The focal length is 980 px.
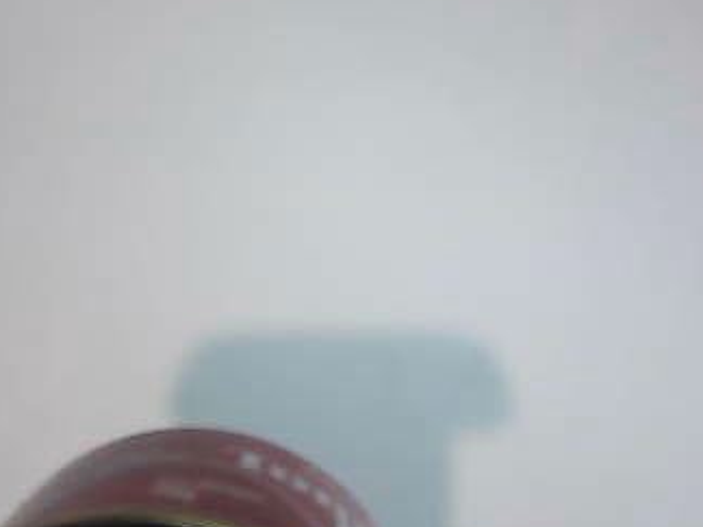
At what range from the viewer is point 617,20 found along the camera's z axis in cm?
32.2

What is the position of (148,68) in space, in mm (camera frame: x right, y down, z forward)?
(-64, -62, 310)

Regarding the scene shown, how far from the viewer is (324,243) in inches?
11.43

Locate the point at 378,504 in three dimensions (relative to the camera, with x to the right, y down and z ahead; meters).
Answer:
(0.007, 0.065, 0.263)

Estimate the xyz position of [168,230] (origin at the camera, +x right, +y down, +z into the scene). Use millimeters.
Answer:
(-54, -10, 290)

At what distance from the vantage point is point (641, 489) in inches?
10.58

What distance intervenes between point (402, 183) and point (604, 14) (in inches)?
3.43

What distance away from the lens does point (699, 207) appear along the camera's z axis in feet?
0.983

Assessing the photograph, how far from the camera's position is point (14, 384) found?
270 millimetres

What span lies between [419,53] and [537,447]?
12.7 cm

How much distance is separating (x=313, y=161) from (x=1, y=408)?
0.117 meters

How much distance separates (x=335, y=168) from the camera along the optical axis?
300mm

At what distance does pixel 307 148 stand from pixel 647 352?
0.375 ft

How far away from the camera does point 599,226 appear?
296 millimetres

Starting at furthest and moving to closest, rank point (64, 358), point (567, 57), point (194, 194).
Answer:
point (567, 57)
point (194, 194)
point (64, 358)

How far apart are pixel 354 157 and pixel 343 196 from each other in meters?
0.013

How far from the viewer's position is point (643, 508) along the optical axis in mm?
267

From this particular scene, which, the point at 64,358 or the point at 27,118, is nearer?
the point at 64,358

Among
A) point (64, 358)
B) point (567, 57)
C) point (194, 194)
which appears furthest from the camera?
point (567, 57)

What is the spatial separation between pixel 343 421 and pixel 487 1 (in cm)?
14.4

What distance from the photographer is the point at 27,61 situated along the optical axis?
309mm

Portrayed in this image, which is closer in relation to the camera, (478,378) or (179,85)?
(478,378)

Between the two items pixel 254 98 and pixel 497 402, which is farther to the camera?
pixel 254 98
